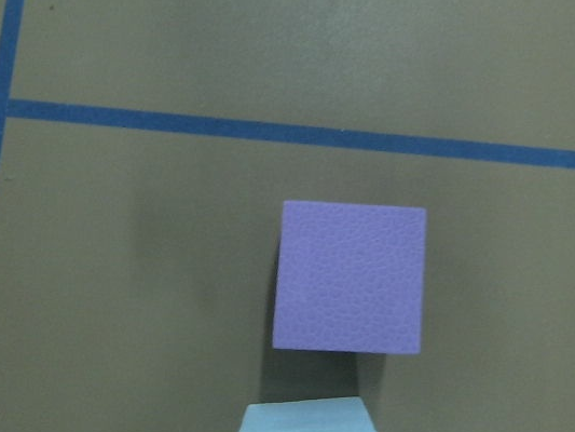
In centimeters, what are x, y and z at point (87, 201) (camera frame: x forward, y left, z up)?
(27.4, 10.9, 0.8)

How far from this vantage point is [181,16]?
0.282 metres

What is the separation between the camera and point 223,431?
26.6cm

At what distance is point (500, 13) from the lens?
0.283 meters

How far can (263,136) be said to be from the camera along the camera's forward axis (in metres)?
0.278

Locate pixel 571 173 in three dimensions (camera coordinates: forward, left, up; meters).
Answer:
(0.277, -0.161, 0.024)

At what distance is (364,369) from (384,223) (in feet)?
0.320

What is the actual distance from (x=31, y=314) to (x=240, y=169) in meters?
0.136

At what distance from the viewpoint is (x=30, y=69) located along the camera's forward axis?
0.280 metres

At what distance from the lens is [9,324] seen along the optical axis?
0.885 feet

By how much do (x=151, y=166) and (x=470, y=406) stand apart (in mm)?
218

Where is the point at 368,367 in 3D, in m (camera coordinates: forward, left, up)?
(0.269, -0.044, -0.082)

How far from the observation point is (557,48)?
0.926ft

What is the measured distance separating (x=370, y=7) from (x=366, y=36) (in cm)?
1.7

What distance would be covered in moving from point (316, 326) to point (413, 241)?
55 mm

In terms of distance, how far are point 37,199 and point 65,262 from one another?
0.038m

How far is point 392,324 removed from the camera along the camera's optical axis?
21.0 centimetres

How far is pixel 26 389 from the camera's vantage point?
0.267 meters
